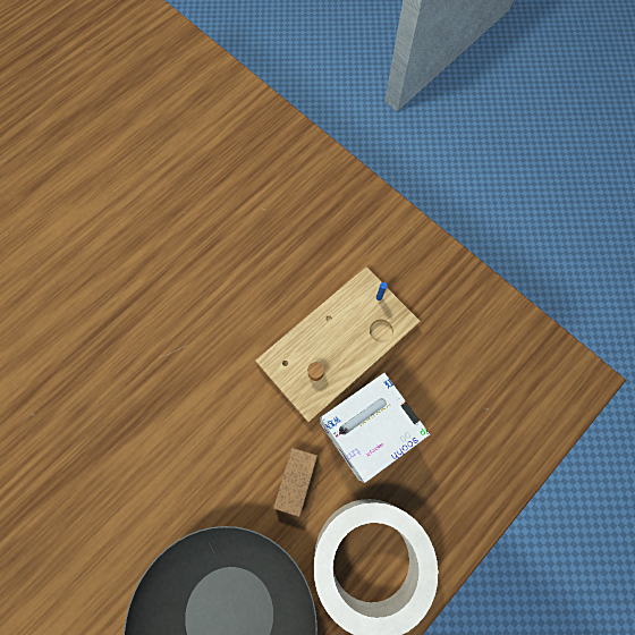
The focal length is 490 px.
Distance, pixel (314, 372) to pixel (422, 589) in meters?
0.215 meters
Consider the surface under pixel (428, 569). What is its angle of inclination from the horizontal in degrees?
0°
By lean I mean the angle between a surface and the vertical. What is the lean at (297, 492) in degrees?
90°
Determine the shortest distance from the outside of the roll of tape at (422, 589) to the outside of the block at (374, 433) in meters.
0.019 meters
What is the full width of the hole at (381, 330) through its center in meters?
0.026 meters
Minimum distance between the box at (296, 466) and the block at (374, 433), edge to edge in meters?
0.021 meters
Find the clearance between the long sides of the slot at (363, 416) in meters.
0.009 meters
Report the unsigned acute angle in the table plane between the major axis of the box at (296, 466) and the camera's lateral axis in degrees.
73°
